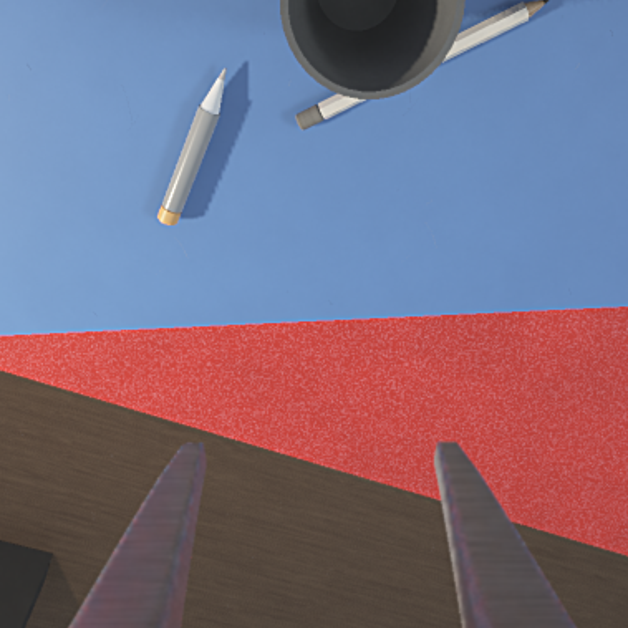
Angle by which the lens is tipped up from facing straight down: 31°
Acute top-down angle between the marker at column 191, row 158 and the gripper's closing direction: 64°
